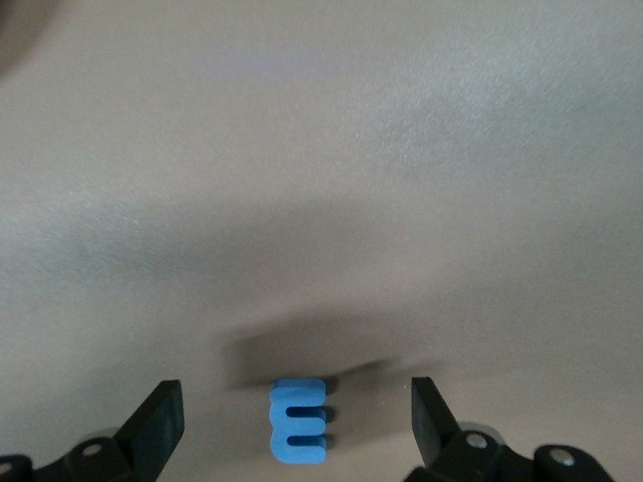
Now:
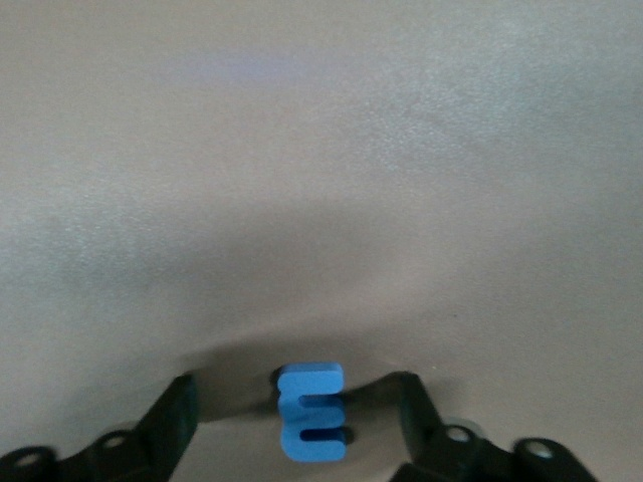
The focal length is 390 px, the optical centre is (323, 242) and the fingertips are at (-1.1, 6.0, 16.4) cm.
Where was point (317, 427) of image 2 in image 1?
[303, 434]
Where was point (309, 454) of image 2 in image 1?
[295, 456]
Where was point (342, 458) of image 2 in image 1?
[322, 460]
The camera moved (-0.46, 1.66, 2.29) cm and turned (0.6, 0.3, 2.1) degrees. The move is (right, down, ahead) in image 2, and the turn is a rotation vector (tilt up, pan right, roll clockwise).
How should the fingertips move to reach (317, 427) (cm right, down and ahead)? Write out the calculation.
Same point in image 1: (303, 434)
Lens distortion: small
With the camera's turn undone = (303, 434) rotated by (-0.6, -0.3, -2.1) degrees = (308, 440)
Shift in y = 440 - 427 = 13 px
Pixels from centre = 440 - 242 = 198 px
Depth = (focal length * move down - pixels from centre * move ahead) / shift = (390 * 1.66 - 198 * 2.29) / 13 = (647.4 - 453.42) / 13 = 193.98 / 13 = 14.9 cm
Right of the camera = (x - centre x) * depth / focal length = (317 - 323) * 14.9 / 390 = -0.2 cm
Down from the camera = (y - centre y) * depth / focal length = (427 - 242) * 14.9 / 390 = 7.1 cm
Offset = (right, down, depth) - fingertips = (-0.2, 7.1, 14.9) - (-1.1, 6.0, 16.4) = (0.9, 1.1, -1.5) cm
Between the fingers? yes
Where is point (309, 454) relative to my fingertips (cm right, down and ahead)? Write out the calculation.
Same point in image 1: (295, 456)
Lens distortion: small
With the camera's turn undone = (295, 456) rotated by (-0.6, -0.3, -2.1) degrees = (301, 462)
Shift in x = 301 - 309 = -8 px, too small to triangulate
Depth by eye ≈ 14.6 cm
Right of the camera = (x - centre x) * depth / focal length = (309 - 323) * 14.6 / 390 = -0.5 cm
Down from the camera = (y - centre y) * depth / focal length = (454 - 242) * 14.6 / 390 = 7.9 cm
Offset = (right, down, depth) - fingertips = (-0.5, 7.9, 14.6) - (-1.1, 6.0, 16.4) = (0.6, 1.9, -1.8) cm
Between the fingers? no
